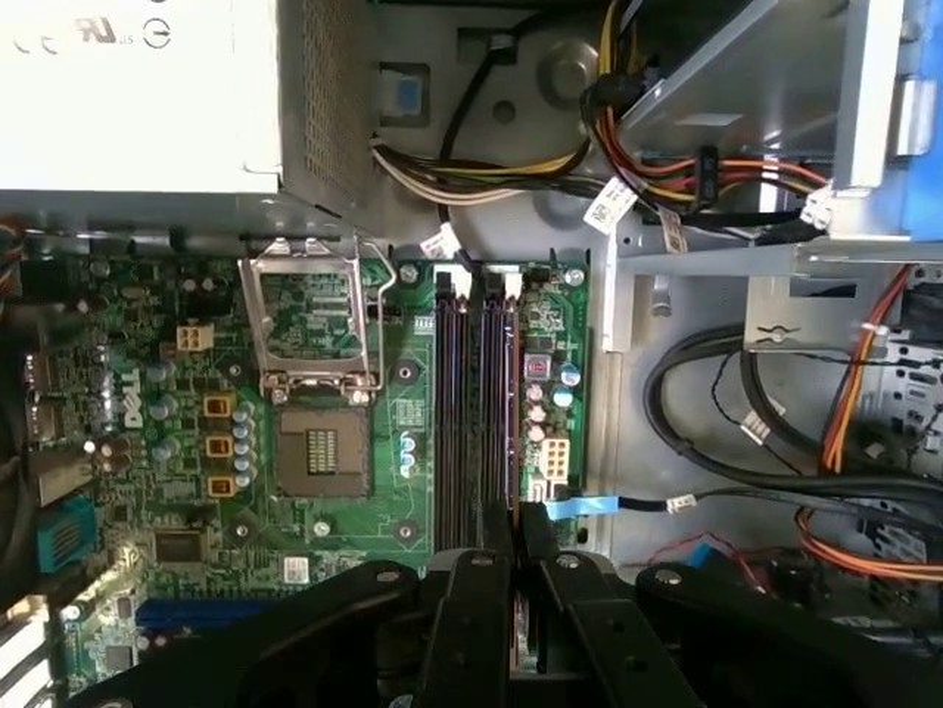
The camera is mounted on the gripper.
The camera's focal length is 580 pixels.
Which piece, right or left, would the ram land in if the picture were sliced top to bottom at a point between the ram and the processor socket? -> Right
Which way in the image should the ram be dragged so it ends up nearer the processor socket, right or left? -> Left
